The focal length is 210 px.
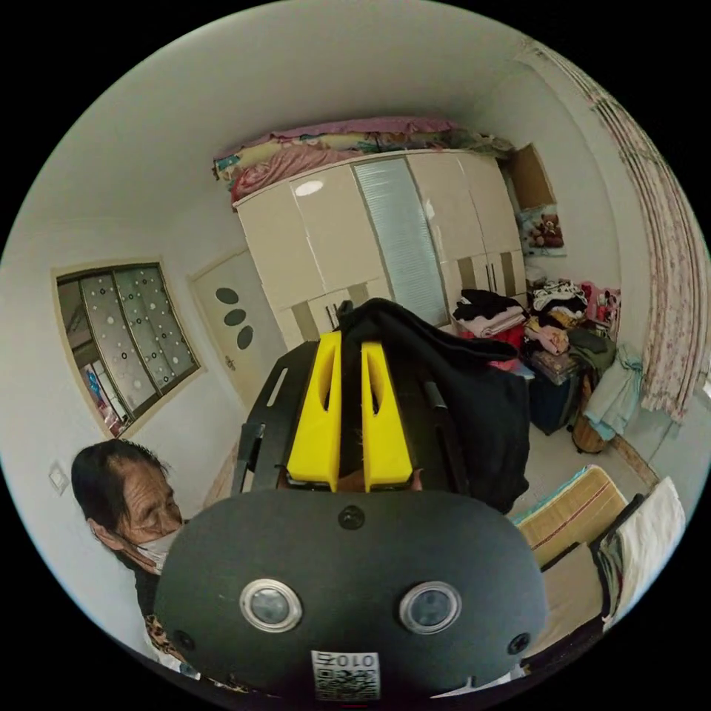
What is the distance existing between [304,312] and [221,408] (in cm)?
183.6

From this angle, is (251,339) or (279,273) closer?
(279,273)

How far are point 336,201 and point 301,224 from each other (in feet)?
1.063

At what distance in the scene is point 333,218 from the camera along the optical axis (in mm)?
1356

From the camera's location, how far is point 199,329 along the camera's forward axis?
223.9cm

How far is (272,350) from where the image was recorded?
2.498 meters

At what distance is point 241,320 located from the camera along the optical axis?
7.606ft

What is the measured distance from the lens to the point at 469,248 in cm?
147.1

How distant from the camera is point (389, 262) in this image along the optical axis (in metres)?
1.507

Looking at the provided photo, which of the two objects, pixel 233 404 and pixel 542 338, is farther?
pixel 233 404

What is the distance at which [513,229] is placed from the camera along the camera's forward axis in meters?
1.403

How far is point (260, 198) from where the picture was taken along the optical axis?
1242 mm

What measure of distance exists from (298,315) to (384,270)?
767 mm

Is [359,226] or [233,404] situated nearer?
[359,226]

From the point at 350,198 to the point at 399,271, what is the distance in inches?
27.11

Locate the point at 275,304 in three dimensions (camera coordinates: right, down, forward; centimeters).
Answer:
(-66.7, -47.4, 157.7)

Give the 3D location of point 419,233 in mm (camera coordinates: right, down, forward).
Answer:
(477, -1008, 1424)

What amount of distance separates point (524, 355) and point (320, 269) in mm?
1774

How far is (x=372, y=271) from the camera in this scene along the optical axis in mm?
1527

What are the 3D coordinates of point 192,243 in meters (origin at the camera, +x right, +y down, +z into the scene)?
(-2.030, -1.470, 1.855)

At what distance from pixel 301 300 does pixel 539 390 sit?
204.6 centimetres
